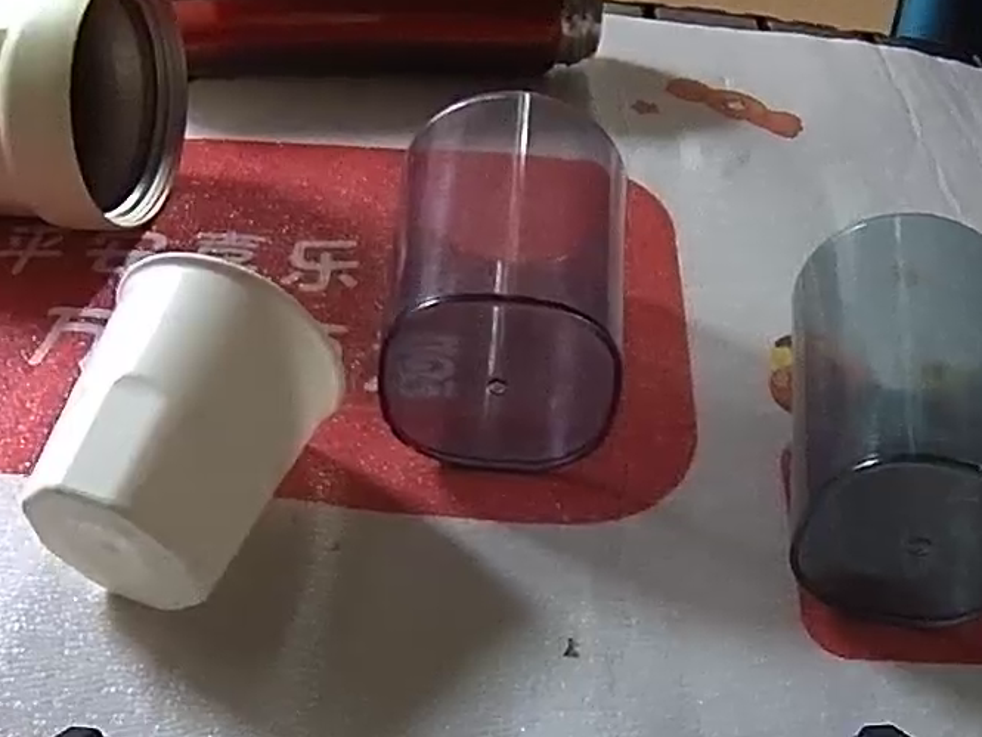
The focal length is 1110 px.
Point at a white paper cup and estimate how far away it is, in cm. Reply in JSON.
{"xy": [180, 449], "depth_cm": 22.9}
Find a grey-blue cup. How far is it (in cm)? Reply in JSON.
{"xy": [919, 420], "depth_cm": 23.5}
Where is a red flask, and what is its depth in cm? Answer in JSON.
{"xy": [372, 6], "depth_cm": 40.2}
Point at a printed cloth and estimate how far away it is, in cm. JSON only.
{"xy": [535, 626], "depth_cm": 26.1}
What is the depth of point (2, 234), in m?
0.355
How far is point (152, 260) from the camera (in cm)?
25.3
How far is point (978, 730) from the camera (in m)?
0.245
